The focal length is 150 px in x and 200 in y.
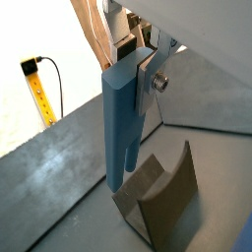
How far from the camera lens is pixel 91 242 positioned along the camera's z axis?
288 mm

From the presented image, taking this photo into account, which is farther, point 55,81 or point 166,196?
point 55,81

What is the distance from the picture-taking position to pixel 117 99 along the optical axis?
120 mm

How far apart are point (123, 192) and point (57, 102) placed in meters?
0.405

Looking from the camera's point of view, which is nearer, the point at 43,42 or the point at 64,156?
the point at 64,156

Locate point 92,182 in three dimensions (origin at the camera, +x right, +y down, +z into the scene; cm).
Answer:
(-8.3, 11.2, 41.4)

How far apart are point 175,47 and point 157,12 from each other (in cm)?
3.1

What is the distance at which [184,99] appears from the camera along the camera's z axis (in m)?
0.481

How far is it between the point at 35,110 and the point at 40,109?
39 millimetres

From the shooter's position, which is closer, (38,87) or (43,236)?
(43,236)

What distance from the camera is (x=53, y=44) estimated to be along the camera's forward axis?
56.5cm

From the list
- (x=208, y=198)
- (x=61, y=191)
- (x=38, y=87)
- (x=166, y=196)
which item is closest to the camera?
(x=166, y=196)

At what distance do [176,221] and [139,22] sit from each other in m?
2.890

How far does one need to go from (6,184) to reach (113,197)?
11.28 inches

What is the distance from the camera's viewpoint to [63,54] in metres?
0.582

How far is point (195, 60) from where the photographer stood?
47.9 cm

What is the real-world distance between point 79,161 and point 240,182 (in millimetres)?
367

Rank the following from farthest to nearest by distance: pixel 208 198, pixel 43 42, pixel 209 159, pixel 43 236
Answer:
pixel 43 42 → pixel 43 236 → pixel 209 159 → pixel 208 198

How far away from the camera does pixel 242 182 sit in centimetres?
25.2

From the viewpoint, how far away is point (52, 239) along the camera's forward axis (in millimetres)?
336

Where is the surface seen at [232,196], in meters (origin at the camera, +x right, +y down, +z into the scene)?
(0.174, 0.082, 0.241)

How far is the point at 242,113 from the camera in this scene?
1.114 feet

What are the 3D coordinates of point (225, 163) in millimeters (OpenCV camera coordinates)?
(200, 52, 297)
